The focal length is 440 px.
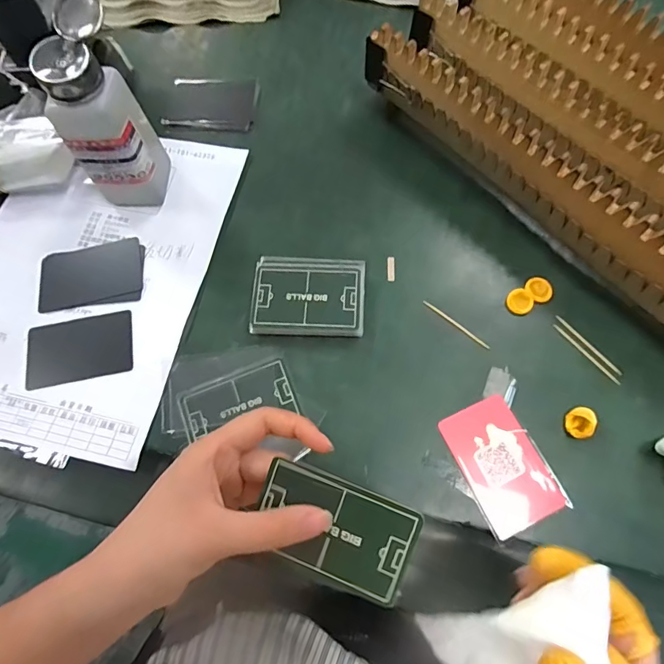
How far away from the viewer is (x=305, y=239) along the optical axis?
0.384 m

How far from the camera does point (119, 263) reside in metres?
0.379

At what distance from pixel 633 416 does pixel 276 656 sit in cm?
30.3

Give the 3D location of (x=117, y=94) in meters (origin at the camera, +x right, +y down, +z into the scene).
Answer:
(-0.160, -0.177, 0.328)

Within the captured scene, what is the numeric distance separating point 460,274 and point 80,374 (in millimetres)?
318

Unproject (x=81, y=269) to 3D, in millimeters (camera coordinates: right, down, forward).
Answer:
(-216, -54, 380)

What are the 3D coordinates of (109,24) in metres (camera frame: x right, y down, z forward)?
(-0.250, -0.346, 0.495)

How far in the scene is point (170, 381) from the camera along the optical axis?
1.120 ft

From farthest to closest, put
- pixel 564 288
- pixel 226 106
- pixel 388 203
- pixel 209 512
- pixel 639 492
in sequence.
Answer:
pixel 226 106, pixel 388 203, pixel 564 288, pixel 639 492, pixel 209 512

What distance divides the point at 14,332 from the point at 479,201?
411 millimetres

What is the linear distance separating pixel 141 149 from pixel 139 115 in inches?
1.39

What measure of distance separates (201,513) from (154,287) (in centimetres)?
21.8

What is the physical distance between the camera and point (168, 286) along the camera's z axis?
0.375m

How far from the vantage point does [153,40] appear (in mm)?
484

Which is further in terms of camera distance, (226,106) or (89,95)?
(226,106)

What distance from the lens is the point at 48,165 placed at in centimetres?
40.1

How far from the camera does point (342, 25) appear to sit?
0.476 m

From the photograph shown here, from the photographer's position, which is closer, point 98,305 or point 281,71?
point 98,305

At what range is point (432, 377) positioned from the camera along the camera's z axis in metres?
0.340

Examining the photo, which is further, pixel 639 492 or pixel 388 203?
pixel 388 203

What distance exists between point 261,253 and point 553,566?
0.293 metres

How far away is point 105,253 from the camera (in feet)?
1.257

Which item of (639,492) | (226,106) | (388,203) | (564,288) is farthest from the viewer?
(226,106)
